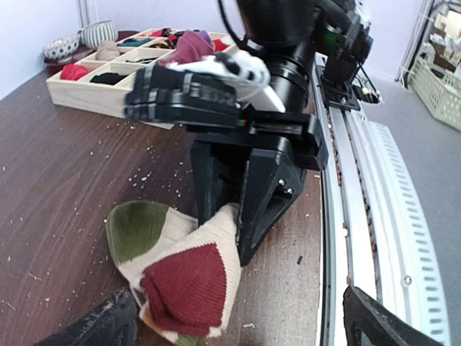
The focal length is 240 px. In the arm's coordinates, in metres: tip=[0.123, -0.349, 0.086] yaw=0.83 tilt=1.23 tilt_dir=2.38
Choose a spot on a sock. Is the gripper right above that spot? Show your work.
Sock: at (73, 72)
Going straight down, the gripper lands at: (234, 332)
Error right in the picture ≈ -0.290 m
Error up in the picture ≈ 0.333 m
Picture right, in the arm's axes = (cos(yaw), sin(yaw)) = (cos(0.83), sin(0.83)) = (0.675, 0.738)
Picture up, in the arm's axes = (-sin(yaw), cos(yaw)) = (-0.738, 0.675)
Move = error right × picture right + error up × picture up = -0.290 × (0.675, 0.738) + 0.333 × (-0.738, 0.675) = (-0.442, 0.011) m
Target = tip + move = (0.123, -0.349) + (-0.442, 0.011) = (-0.319, -0.338) m
Length of the move = √((-0.442)² + 0.011²) = 0.442 m
Lined up (within 0.02 m)? 0.442 ≥ 0.02, so no
